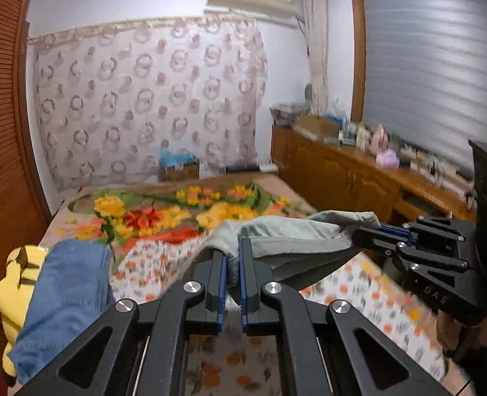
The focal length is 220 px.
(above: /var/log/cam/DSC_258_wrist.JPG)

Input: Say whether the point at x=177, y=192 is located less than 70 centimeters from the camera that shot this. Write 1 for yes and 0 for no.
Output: 0
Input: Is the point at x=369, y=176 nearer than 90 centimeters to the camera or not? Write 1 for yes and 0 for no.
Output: 0
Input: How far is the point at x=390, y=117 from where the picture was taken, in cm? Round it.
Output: 142 centimeters.
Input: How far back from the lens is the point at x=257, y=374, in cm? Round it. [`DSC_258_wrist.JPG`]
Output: 24 centimeters.
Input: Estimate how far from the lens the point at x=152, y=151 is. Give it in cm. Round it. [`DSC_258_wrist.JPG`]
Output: 183 centimeters.
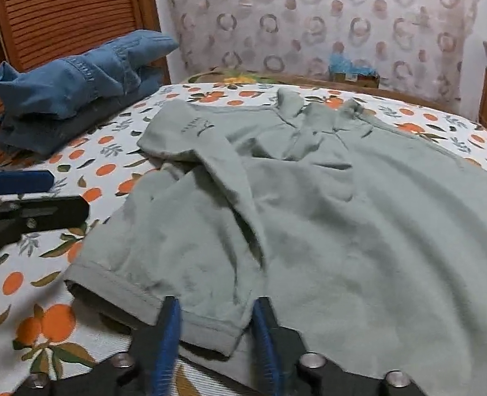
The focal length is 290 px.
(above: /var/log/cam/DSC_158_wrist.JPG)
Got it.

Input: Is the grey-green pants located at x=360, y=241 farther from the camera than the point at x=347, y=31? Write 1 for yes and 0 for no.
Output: 0
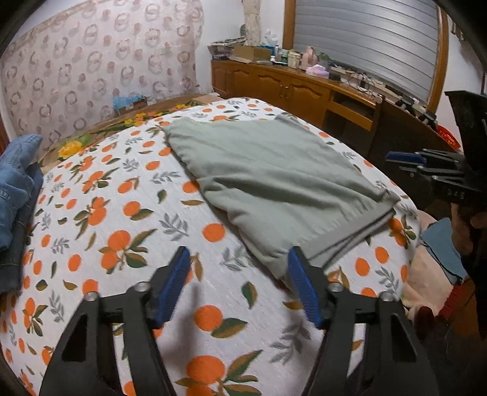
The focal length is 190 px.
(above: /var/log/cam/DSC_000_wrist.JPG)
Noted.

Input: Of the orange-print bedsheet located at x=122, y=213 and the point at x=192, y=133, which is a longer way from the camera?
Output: The point at x=192, y=133.
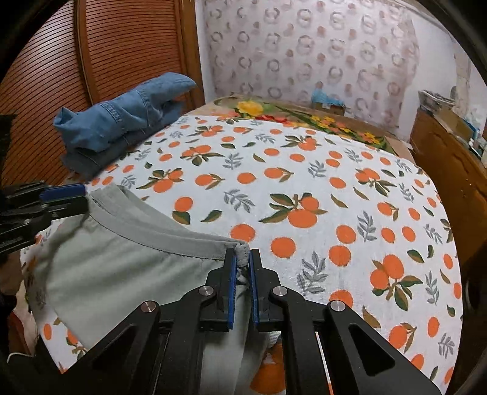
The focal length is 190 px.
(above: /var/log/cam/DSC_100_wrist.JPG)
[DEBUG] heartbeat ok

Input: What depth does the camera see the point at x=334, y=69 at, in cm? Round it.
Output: 127 centimeters.
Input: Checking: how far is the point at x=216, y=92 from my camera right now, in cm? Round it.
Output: 194 centimeters.
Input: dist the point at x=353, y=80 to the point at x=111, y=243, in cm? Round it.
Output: 204 centimeters.
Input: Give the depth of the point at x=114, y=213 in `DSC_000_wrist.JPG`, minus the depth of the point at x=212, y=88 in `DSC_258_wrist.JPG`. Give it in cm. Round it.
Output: -163 centimeters.
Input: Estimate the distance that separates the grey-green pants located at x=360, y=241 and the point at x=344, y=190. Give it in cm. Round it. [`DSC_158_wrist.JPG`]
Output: 4 centimeters.
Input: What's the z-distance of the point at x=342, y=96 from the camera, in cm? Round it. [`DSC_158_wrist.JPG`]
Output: 33 centimeters.
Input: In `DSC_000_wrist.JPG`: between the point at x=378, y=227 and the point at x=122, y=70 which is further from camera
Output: The point at x=122, y=70.
